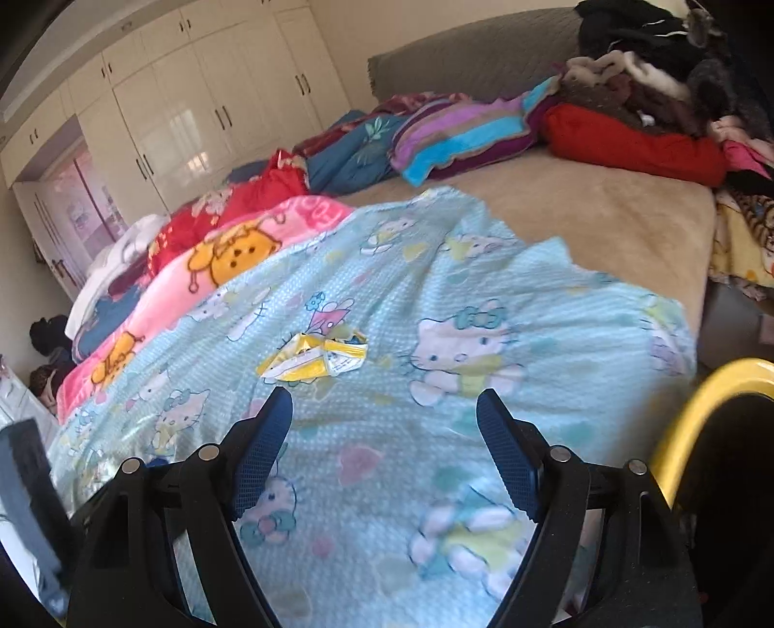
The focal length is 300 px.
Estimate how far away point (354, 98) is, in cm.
232.2
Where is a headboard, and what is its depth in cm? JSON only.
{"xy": [423, 64], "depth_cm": 130.2}
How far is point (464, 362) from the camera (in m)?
0.242
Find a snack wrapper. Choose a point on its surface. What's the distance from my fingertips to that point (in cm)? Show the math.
Where the fingertips would meet: at (387, 398), depth ≈ 12.9 cm
Snack wrapper: at (307, 356), depth ≈ 28.0 cm
Ahead = object depth - fingertip depth = 28.0 - 12.9 = 15.1 cm
Right of the fingertips ≈ -7.6 cm
Down from the fingertips ≈ 0.2 cm
Total distance = sqrt(ahead^2 + right^2 + down^2) = sqrt(15.1^2 + (-7.6)^2 + 0.2^2) = 16.9 cm
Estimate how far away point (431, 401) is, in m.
0.221
